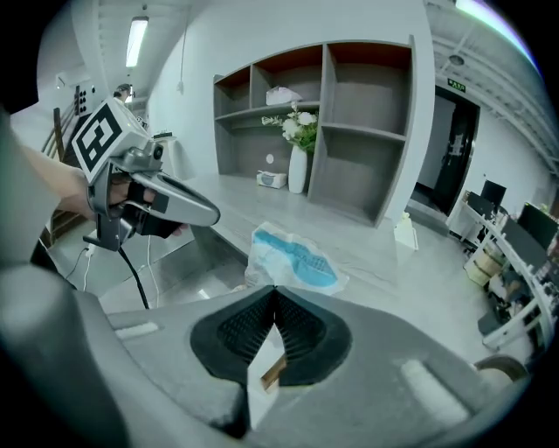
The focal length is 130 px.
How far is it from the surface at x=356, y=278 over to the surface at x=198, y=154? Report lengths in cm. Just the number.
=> 149.2
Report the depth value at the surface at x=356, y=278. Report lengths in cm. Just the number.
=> 22.3
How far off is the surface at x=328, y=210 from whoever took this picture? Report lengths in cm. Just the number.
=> 44.7
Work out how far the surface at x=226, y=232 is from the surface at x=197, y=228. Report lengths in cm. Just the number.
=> 61.1
